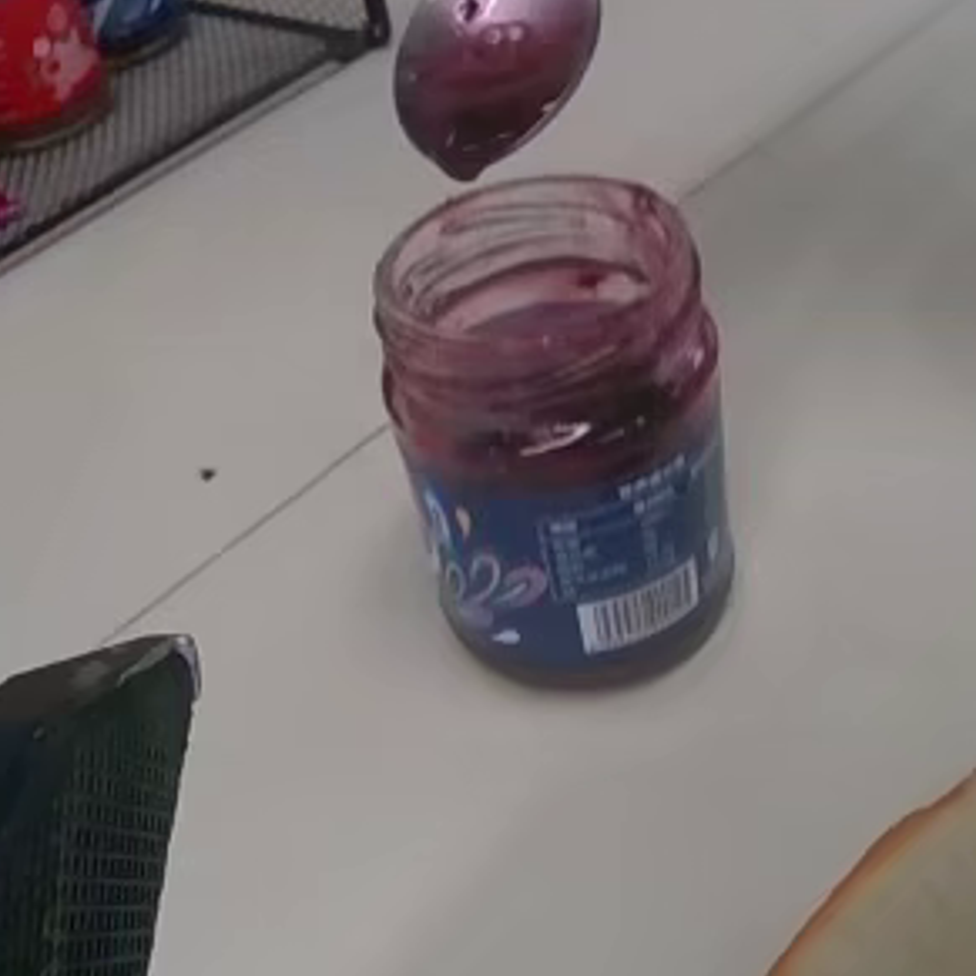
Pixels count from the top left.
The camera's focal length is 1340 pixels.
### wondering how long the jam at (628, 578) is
I make the jam at (628, 578) about 3.5 in.

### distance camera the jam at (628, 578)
Depth: 9.2 in.

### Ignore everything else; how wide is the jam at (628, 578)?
It measures about 2.2 in.

